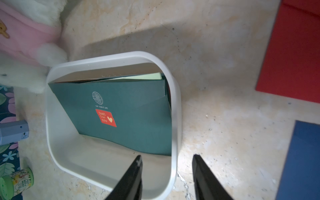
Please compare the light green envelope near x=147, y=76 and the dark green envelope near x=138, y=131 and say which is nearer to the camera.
Looks like the light green envelope.

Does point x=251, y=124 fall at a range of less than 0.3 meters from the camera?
yes

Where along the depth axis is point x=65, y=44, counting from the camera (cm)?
Estimated at 27.3 centimeters.

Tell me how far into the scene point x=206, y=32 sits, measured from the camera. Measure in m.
That's 0.156 meters.

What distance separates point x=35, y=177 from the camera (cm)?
Approximately 36.1 centimeters.

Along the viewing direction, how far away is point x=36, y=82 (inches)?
That's 11.8 inches.

